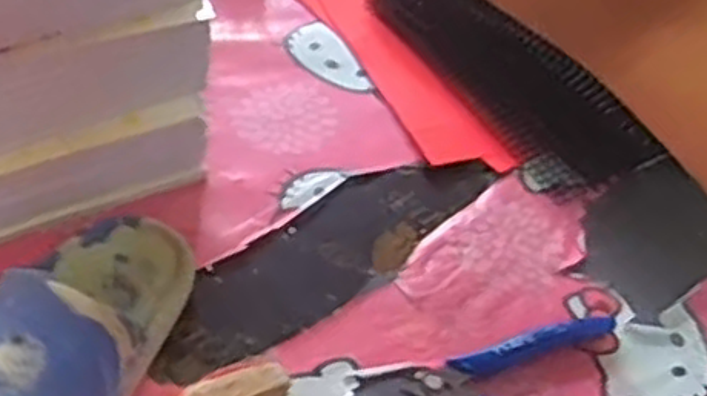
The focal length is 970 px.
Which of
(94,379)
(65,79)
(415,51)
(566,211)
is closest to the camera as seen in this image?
(94,379)

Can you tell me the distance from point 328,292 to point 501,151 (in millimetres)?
158

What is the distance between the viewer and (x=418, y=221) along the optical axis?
0.576 m

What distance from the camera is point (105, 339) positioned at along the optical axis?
16.91 inches

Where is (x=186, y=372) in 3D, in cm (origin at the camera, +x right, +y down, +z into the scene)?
(-8.3, 8.7, 48.0)

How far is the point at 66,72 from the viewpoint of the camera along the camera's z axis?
47.5cm

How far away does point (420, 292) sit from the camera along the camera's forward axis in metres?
0.533

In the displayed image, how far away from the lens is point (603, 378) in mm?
518

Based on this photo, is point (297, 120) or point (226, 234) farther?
point (297, 120)

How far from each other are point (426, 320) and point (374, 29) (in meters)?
0.238

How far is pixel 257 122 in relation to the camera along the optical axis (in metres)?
0.611

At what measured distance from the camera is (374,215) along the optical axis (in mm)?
570

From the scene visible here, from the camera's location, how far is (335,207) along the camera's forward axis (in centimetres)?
56.8

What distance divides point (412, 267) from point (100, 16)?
21.9 cm

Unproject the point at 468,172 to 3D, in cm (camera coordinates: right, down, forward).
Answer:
(7.0, -1.6, 60.6)

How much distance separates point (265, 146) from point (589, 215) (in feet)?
0.656

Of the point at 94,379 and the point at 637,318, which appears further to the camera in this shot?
the point at 637,318

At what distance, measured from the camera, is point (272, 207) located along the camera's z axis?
22.16 inches

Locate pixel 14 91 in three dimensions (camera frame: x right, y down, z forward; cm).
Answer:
(-16.6, -5.2, 46.4)

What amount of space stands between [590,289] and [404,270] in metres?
0.103

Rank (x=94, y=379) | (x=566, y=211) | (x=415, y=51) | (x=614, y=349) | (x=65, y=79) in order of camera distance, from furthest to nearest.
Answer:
(x=415, y=51), (x=566, y=211), (x=614, y=349), (x=65, y=79), (x=94, y=379)

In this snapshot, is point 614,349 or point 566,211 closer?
point 614,349
